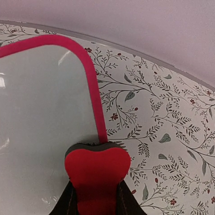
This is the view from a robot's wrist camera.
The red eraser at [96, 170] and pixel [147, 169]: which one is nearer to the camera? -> The red eraser at [96, 170]
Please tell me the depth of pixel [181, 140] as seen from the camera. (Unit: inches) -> 12.0in
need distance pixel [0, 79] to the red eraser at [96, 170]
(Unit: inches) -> 2.8in
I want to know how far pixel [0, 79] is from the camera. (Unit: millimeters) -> 61mm
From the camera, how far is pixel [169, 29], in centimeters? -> 31.8cm
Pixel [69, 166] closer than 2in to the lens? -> Nope
